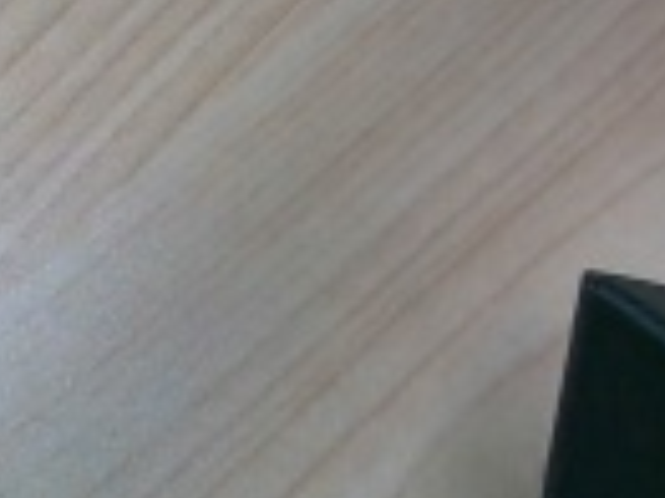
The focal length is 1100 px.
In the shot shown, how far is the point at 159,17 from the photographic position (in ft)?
0.43

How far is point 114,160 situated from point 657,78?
0.06m

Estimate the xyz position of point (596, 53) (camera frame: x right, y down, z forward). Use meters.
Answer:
(0.029, -0.023, 0.141)

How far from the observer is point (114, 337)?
0.11 meters

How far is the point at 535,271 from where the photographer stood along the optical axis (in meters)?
0.12

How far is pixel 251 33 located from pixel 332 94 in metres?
0.01

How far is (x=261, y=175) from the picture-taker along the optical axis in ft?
0.40

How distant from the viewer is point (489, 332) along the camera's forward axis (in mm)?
118

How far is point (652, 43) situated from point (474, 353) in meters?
0.05

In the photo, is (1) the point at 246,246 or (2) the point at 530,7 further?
(2) the point at 530,7

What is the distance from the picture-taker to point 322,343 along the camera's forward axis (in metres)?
0.11

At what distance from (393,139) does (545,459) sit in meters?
0.04

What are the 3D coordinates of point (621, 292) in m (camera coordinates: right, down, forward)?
(0.021, 0.003, 0.090)

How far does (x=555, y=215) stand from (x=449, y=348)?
0.02 m

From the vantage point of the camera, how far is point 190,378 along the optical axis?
0.11 m

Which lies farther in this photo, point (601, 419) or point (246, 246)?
point (246, 246)

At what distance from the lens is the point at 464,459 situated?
110mm

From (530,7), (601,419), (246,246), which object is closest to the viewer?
(601,419)

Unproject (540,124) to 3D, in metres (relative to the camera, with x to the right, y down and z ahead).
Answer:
(0.022, -0.014, 0.134)

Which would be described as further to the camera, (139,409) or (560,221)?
(560,221)

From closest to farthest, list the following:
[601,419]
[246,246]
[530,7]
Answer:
[601,419]
[246,246]
[530,7]

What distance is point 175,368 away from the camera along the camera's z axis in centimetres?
10.8

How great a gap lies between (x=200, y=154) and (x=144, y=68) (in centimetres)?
1.3
